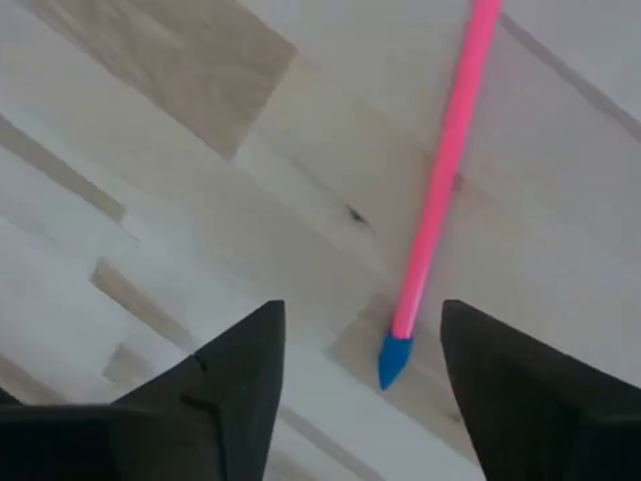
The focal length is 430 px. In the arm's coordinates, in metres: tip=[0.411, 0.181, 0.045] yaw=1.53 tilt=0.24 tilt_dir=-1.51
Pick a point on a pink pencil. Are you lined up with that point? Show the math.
Pink pencil: pixel (441, 187)
Where the gripper would land: (386, 240)
Offset right in the image ≈ 0.017 m
Offset up in the image ≈ 0.022 m
Image right, in the arm's axes = (cos(yaw), sin(yaw)) = (cos(1.53), sin(1.53)) = (0.041, 0.999)
Image up, in the arm's axes = (-sin(yaw), cos(yaw)) = (-0.999, 0.041)
Move = offset right × image right + offset up × image up = 0.017 × (0.041, 0.999) + 0.022 × (-0.999, 0.041) = (-0.021, 0.018) m
Target = tip + move = (0.411, 0.181) + (-0.021, 0.018) = (0.390, 0.199) m
Distance to move = √((-0.021)² + 0.018²) = 0.028 m
Lined up (within 0.02 m)? 0.028 ≥ 0.02, so no
